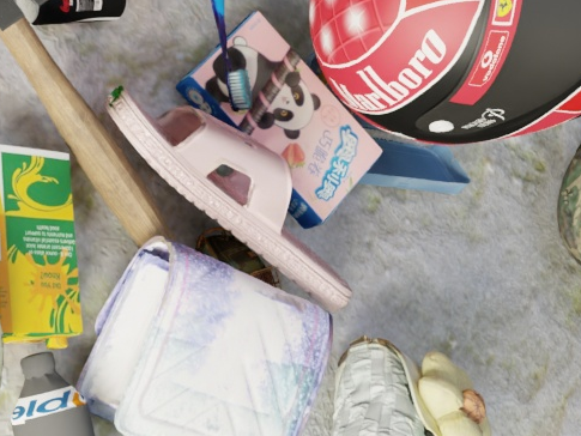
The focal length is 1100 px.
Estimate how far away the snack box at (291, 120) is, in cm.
85.7
